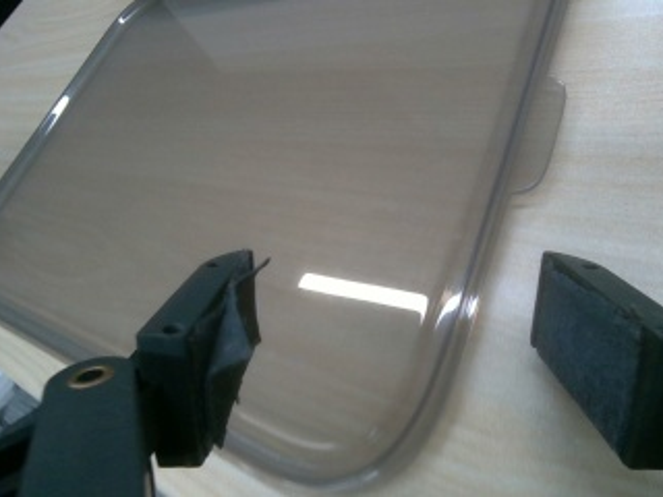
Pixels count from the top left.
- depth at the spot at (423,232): 15 centimeters.
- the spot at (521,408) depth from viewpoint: 11 centimeters.
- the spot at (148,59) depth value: 30 centimeters.
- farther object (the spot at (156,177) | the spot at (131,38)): The spot at (131,38).
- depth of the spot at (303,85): 21 centimeters.
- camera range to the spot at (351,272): 15 centimeters.
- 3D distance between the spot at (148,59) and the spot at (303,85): 14 centimeters.
